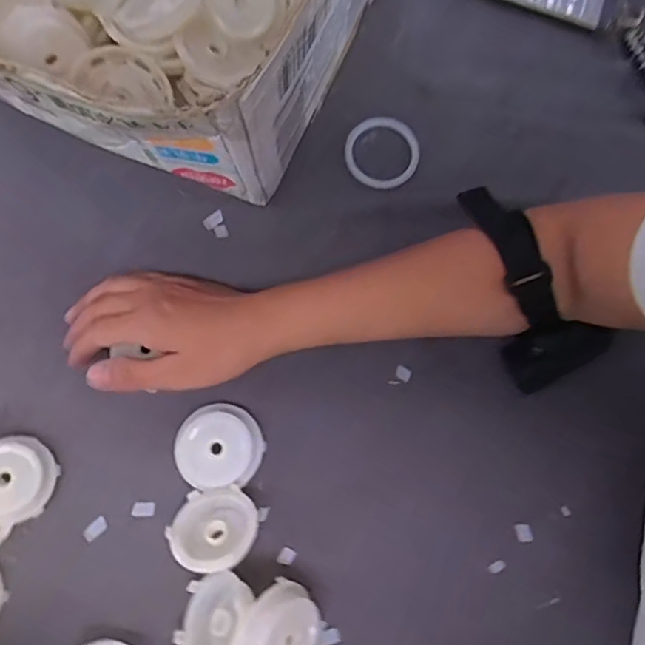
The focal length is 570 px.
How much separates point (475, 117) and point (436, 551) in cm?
32.3

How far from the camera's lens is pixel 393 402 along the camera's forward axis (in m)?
0.419

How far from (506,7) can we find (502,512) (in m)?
0.397

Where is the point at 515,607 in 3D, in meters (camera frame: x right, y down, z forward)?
(0.129, 0.191, 0.389)

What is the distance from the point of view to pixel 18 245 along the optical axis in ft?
1.440

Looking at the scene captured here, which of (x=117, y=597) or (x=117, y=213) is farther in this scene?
(x=117, y=213)

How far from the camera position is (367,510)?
411mm

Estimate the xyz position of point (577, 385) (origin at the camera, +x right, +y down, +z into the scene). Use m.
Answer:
(0.175, 0.043, 0.387)

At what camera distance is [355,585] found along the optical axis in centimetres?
39.8

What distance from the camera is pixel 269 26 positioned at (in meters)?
0.377

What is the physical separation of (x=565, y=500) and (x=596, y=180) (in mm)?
245

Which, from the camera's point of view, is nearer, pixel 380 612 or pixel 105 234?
pixel 380 612

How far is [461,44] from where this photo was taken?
0.445 metres

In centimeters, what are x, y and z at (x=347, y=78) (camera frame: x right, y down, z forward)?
(2.0, -19.8, 45.4)

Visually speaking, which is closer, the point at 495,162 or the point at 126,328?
the point at 126,328

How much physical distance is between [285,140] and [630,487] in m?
0.340

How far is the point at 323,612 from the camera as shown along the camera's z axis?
39.3 centimetres

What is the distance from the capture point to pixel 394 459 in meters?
0.418

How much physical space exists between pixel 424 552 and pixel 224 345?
7.80 inches

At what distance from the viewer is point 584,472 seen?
0.394m

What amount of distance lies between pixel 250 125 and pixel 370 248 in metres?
0.136
